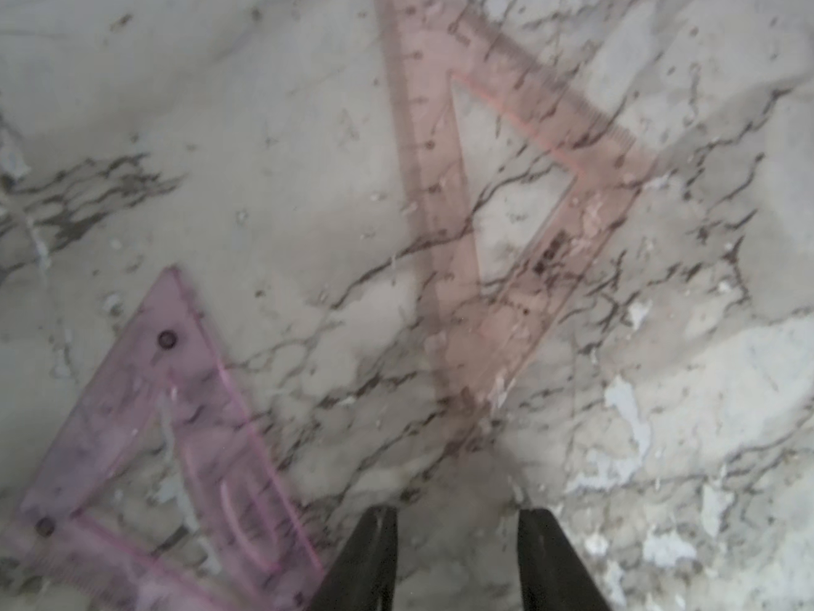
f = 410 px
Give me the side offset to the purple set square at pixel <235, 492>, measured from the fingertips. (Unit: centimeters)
It comes to 5.2 centimeters left.
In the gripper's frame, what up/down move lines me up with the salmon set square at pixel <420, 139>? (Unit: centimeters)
The TCP, moving up or down in the tool frame to center on the salmon set square at pixel <420, 139>, needs to go 7.4 centimeters up.
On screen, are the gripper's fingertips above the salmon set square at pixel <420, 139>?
No.
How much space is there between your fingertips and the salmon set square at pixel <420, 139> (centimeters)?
Around 8.6 centimeters to the salmon set square at pixel <420, 139>.
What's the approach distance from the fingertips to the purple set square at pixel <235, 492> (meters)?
About 0.006 meters.
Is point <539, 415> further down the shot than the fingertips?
No.
